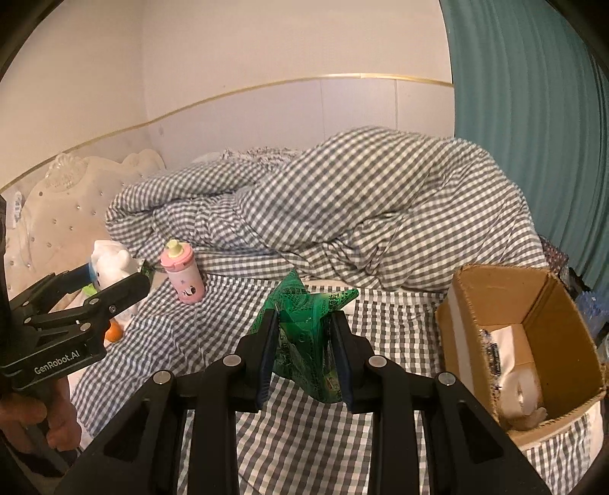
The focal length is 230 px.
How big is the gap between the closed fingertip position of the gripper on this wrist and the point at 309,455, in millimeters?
260

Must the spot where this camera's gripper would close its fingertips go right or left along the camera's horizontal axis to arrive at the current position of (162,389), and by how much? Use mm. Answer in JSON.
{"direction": "left", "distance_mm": 45}

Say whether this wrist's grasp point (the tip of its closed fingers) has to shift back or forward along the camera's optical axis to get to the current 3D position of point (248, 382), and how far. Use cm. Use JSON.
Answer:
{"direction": "back", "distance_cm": 6.1}

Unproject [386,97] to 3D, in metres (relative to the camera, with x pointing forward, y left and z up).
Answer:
(0.966, -0.425, 0.818)

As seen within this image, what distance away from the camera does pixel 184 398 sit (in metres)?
0.06

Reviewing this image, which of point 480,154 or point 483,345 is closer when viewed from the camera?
point 483,345

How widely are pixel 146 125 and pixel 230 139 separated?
32.46 inches

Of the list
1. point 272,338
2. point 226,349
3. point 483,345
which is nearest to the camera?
point 272,338

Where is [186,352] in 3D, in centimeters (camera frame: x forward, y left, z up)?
(39.2, 23.2, -19.0)

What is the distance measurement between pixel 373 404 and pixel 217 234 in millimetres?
538

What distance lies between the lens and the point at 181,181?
1.872 ft

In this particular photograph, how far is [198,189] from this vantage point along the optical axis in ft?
1.95

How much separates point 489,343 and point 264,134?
1393 mm

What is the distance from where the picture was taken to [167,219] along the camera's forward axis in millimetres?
611

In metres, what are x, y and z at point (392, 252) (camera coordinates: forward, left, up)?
(0.455, -0.178, 0.006)

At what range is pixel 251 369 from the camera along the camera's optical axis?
7.2cm

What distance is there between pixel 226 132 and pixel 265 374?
1.52m

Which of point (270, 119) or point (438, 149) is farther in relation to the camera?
point (270, 119)

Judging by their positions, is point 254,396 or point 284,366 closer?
point 254,396

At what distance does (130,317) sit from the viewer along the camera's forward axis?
48.3cm

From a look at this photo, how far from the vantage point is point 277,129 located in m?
1.21

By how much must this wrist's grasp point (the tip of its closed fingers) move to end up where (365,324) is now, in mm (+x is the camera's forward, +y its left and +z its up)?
(305, -118, -97)

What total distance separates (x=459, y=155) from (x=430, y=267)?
289 mm

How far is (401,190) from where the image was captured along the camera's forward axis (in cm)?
42.9

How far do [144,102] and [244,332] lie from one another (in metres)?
1.92

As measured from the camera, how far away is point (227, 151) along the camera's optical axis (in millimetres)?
981

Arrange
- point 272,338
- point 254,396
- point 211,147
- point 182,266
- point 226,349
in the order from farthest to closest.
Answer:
point 211,147 → point 182,266 → point 226,349 → point 272,338 → point 254,396
